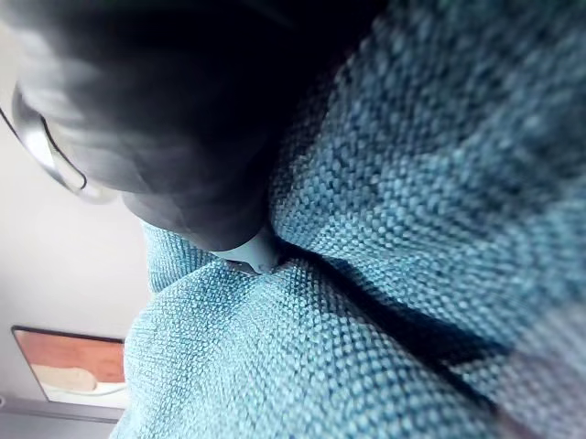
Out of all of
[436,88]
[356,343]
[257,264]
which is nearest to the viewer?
[436,88]

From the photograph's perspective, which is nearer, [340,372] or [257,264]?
[340,372]

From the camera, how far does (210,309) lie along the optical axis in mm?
96

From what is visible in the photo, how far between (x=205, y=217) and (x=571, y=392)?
0.247ft

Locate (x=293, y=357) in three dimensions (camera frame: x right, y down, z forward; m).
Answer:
(0.002, 0.031, 0.068)

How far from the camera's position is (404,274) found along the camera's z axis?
64 mm

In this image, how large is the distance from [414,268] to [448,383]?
0.02m

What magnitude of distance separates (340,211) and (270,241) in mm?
28

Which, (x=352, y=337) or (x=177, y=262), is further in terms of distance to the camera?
(x=177, y=262)

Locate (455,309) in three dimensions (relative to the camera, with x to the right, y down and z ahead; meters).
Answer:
(0.036, 0.017, 0.058)

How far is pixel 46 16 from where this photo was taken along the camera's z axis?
35 millimetres

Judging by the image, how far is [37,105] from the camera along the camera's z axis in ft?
0.16

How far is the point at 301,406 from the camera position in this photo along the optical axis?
0.203 ft

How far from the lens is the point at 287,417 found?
0.207 feet

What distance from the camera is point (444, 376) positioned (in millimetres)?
58

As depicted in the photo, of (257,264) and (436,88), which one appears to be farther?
(257,264)

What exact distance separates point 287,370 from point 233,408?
0.83 inches

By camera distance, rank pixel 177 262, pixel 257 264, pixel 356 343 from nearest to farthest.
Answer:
pixel 356 343, pixel 257 264, pixel 177 262

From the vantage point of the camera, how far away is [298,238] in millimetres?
69

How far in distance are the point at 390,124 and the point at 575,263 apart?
0.120 ft

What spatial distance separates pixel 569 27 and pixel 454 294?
45 millimetres

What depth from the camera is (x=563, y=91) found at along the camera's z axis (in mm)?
35

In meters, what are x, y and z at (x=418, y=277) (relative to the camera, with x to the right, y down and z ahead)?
(0.030, 0.011, 0.062)
